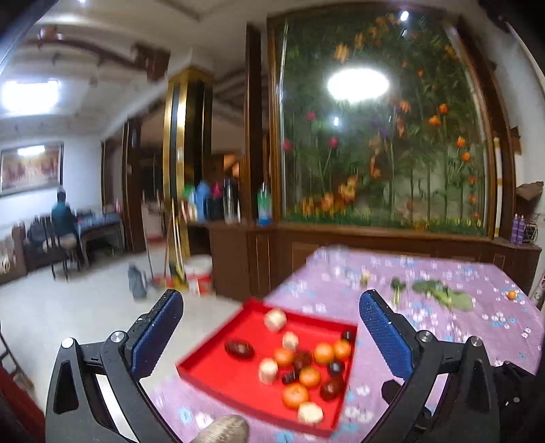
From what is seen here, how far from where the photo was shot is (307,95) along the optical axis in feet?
4.666

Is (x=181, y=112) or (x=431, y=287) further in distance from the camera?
(x=181, y=112)

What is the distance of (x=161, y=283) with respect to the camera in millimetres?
2056

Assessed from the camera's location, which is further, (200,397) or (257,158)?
(257,158)

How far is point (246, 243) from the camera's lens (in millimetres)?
1655

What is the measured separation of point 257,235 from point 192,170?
1074mm

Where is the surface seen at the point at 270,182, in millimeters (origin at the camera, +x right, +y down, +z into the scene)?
(-11, -390, 1697)

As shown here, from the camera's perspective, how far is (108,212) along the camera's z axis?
3264mm

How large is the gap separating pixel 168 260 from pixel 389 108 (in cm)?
264.1

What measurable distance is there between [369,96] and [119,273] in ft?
11.388

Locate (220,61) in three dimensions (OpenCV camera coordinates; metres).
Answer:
(-0.696, -2.311, 2.125)

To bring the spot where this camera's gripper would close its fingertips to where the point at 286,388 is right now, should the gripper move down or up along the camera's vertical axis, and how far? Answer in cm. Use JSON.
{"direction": "down", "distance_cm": 19.9}

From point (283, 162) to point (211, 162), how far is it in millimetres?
1032

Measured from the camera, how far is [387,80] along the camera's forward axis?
1.102 m

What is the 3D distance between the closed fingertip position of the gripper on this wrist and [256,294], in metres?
1.738

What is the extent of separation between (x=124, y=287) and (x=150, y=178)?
308.6cm

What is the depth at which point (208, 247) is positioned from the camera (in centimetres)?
234.6

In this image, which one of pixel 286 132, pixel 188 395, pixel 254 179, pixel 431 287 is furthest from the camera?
pixel 254 179

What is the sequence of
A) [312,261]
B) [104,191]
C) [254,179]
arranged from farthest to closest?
[104,191]
[254,179]
[312,261]

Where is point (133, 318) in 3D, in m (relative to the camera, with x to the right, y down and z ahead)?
(-1.241, 0.796, 1.452)

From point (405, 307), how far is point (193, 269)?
1.833 m

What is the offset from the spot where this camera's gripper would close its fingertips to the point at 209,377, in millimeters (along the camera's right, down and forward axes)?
(-95, 193, 125)

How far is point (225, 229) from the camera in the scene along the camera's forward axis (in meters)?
1.720

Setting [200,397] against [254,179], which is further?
[254,179]

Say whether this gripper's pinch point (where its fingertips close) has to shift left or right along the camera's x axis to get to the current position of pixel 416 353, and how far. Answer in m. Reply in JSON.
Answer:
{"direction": "right", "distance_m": 0.054}

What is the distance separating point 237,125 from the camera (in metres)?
3.660

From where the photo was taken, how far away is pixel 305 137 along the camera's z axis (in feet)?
4.991
